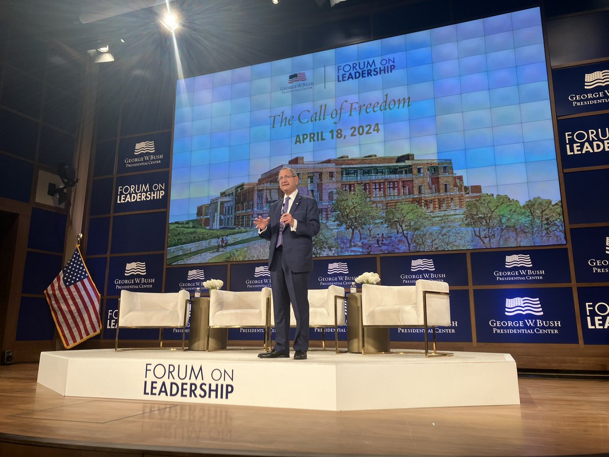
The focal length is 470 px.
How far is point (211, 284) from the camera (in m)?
5.316
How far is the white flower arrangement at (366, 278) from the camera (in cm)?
488.3
